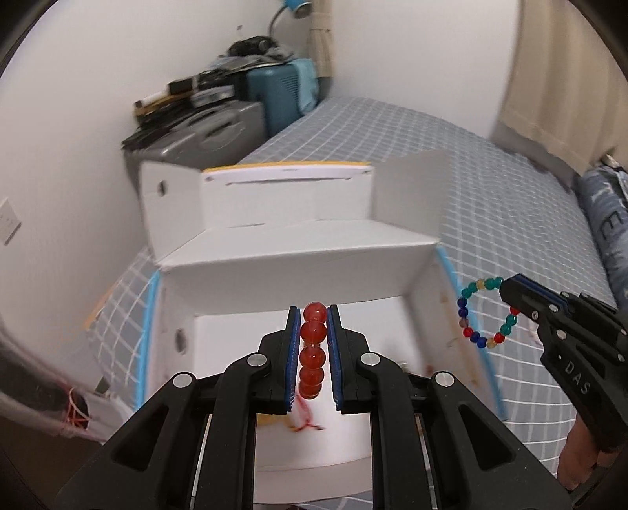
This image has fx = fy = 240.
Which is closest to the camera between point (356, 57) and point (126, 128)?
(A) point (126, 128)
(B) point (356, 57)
(A)
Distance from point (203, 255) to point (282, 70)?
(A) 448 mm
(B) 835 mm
(B)
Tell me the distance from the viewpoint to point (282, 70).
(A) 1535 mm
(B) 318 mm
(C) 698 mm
(C)
